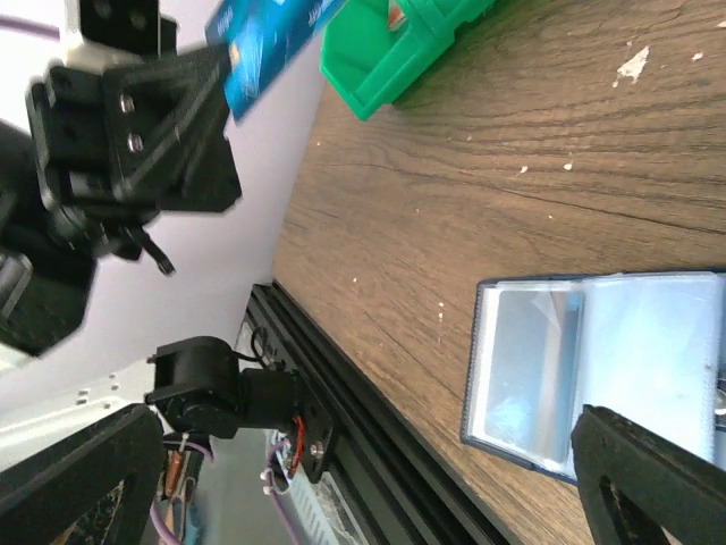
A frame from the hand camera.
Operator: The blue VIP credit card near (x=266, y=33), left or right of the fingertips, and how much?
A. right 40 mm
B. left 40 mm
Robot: B
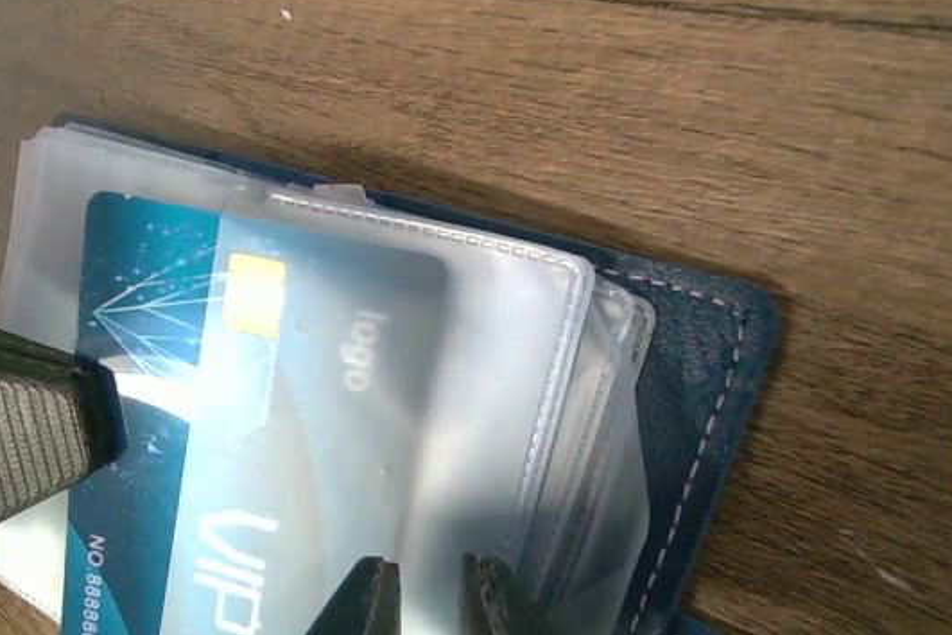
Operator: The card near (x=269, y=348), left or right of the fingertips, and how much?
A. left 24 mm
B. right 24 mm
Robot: A
